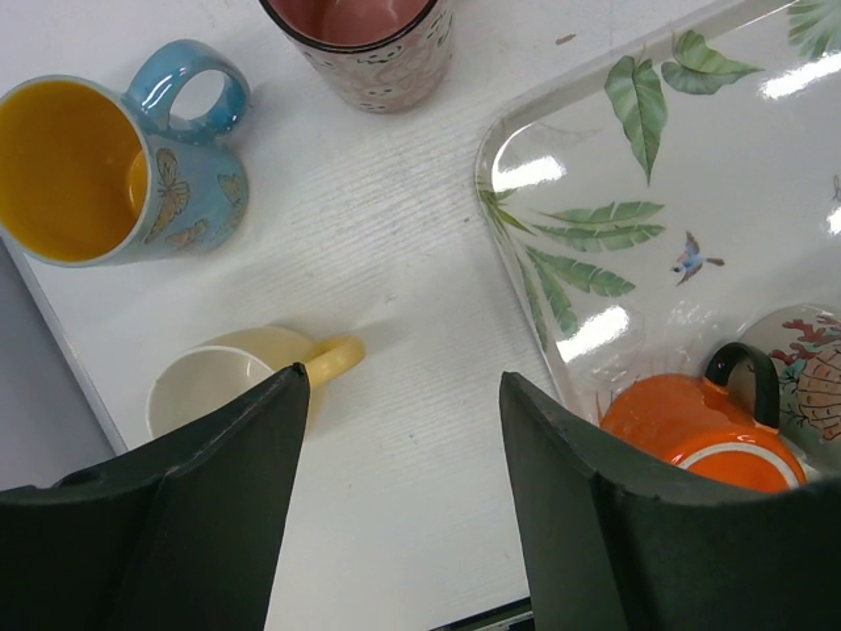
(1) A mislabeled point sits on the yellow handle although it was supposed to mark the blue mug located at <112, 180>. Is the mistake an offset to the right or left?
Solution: Right.
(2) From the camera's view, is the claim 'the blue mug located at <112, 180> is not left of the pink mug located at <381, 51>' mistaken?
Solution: Yes.
